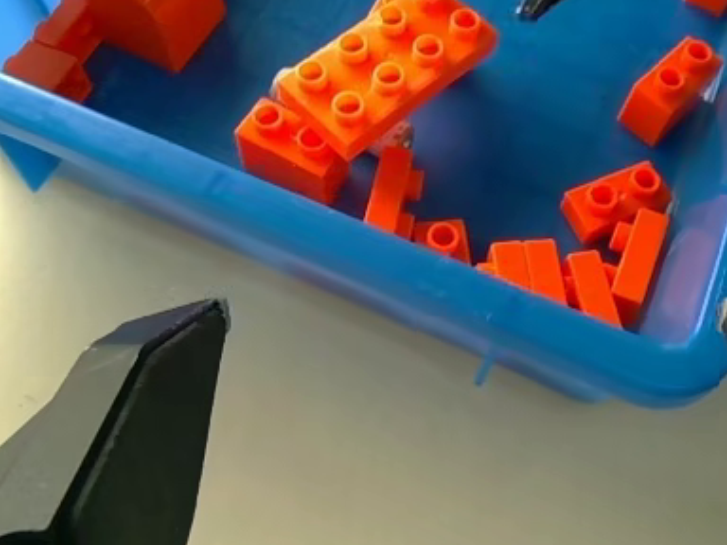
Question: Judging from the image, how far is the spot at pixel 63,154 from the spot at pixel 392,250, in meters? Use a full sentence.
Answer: The direct distance between the spot at pixel 63,154 and the spot at pixel 392,250 works out to 0.083 m.

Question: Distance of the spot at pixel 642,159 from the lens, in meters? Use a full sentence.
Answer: From the viewpoint of this photo, the spot at pixel 642,159 is 0.233 m away.

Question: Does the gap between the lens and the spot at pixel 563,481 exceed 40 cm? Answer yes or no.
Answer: no

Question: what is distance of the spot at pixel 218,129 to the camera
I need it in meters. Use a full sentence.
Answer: The distance between the lens and the spot at pixel 218,129 is 0.240 m.

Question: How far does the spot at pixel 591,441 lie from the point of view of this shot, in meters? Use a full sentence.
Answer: The distance between the lens and the spot at pixel 591,441 is 0.204 m.

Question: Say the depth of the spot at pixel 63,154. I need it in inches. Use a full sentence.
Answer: The spot at pixel 63,154 is at a depth of 7.2 in.

